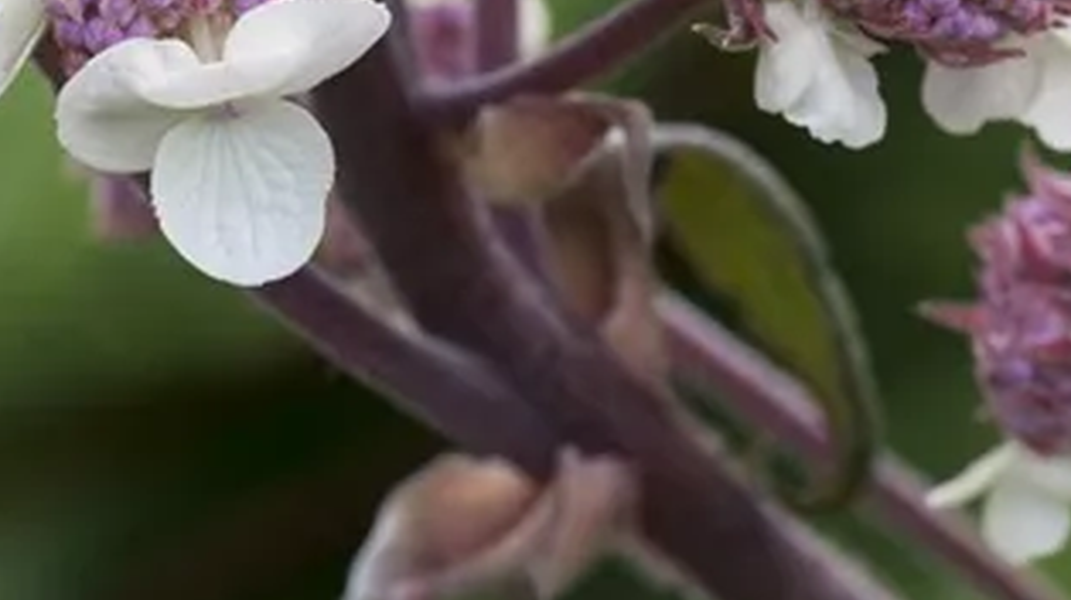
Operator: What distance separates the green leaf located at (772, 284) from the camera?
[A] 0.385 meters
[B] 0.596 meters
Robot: A
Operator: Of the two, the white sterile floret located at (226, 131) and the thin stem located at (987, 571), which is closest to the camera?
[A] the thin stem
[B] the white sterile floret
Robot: B
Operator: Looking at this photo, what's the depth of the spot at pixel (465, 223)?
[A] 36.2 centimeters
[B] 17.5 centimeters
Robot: A
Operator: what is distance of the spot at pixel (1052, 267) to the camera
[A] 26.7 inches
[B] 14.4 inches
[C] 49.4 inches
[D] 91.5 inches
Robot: B
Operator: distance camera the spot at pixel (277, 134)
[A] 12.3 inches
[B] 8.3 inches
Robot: A
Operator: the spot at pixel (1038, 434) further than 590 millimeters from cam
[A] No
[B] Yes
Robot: A
